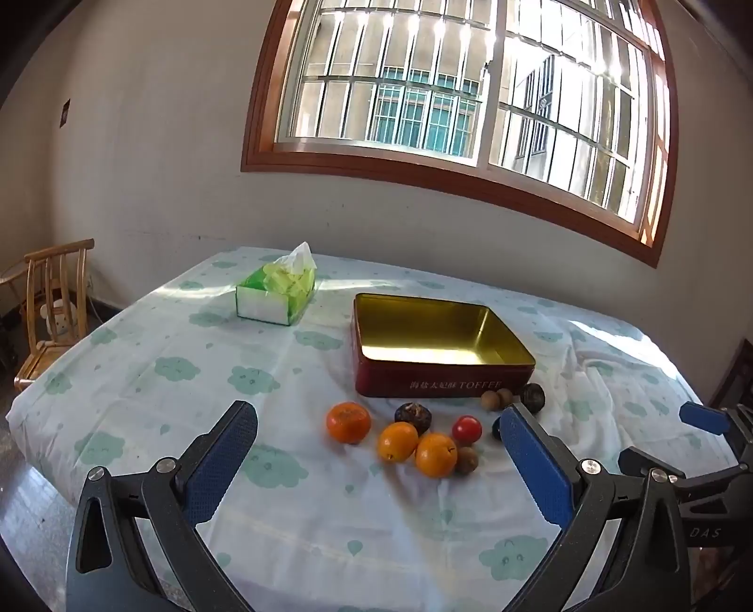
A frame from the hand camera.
Q: Assuming they are the same real size, which would fill less of this camera's frame, the green tissue pack or the glossy round orange seen at [348, 422]?
A: the green tissue pack
Q: If pixel size alone were used to judge real size, would that method underestimate or overestimate the glossy round orange seen at [348, 422] relative to the green tissue pack?
A: overestimate
Q: If a lidar swept both from the same distance, which of the glossy round orange seen at [348, 422] or the green tissue pack would it hit with more beams?
A: the green tissue pack
